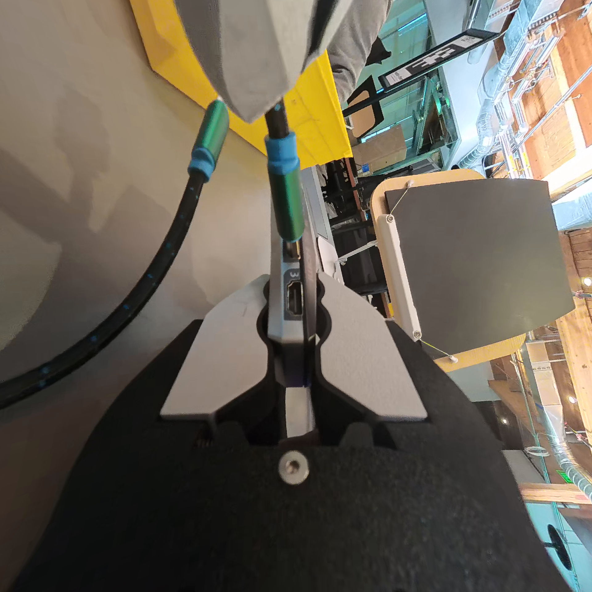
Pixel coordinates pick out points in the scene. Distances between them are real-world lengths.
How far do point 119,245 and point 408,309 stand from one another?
378 mm

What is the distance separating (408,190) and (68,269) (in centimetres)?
45.7

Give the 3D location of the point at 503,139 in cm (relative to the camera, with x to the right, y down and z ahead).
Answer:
(322.4, -244.2, 386.8)

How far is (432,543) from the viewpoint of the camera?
1.59 inches

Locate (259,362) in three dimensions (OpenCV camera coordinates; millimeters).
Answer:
(-11, 20, 76)

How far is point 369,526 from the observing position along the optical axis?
0.04 m

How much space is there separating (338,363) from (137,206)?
13.3cm

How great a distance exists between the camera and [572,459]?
4.10m

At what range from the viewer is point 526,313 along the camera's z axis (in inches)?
18.04

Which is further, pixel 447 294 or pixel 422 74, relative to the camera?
pixel 422 74

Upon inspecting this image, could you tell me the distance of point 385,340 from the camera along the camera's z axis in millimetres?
85

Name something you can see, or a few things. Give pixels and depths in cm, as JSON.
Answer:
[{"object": "green plug", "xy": [288, 208], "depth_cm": 8.4}, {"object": "switch", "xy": [289, 320], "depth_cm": 8.6}]

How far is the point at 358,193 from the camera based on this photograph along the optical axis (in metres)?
2.23

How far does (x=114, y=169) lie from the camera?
127mm

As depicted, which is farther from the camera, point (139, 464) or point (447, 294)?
point (447, 294)

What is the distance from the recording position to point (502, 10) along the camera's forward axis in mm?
3344

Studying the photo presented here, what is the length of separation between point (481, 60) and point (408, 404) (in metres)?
6.46

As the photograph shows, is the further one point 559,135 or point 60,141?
point 559,135
